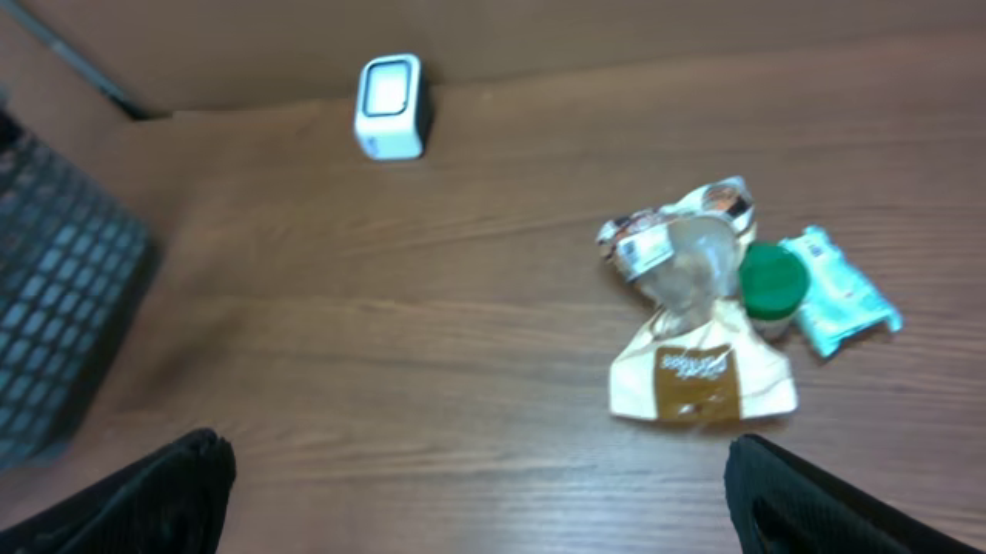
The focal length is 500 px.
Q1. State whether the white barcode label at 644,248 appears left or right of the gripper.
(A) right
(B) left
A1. (A)

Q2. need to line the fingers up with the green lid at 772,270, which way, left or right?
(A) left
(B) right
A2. (B)

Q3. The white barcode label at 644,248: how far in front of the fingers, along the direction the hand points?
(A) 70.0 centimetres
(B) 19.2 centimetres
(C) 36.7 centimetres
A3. (C)

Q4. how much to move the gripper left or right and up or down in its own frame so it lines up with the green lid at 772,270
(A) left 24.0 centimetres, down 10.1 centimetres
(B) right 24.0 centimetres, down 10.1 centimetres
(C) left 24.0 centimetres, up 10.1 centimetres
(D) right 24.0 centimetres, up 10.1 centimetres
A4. (B)

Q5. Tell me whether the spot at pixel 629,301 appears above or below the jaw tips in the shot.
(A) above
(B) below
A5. (A)

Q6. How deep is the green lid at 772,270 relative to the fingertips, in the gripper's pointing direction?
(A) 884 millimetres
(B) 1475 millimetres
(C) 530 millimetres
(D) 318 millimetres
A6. (D)

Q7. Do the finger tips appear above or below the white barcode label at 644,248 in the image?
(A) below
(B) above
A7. (A)

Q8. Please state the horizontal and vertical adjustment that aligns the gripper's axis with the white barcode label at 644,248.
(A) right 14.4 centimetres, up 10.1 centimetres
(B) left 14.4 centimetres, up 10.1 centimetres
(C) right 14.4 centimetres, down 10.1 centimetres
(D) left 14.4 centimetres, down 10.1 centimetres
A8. (C)

